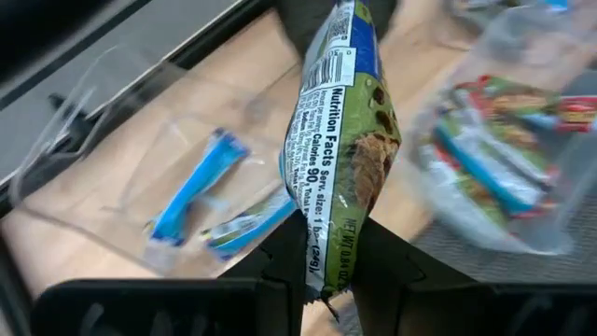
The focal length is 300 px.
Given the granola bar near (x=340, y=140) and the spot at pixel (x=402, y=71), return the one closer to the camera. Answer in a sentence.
When the granola bar near (x=340, y=140) and the spot at pixel (x=402, y=71) are compared by distance to the camera, the closer is the granola bar near (x=340, y=140).
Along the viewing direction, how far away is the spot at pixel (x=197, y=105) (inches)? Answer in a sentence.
The distance from the camera to the spot at pixel (x=197, y=105) is 14.7 inches.
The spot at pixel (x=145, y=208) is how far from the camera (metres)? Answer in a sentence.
The spot at pixel (x=145, y=208) lies at roughly 0.338 metres from the camera.
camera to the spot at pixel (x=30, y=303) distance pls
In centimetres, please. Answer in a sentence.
Looking through the camera, the spot at pixel (x=30, y=303) is about 32.0 centimetres away.
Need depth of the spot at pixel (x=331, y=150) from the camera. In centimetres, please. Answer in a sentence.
Along the camera's viewing axis, the spot at pixel (x=331, y=150) is 9.2 centimetres out.
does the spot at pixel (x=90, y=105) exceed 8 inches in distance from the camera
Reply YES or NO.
YES
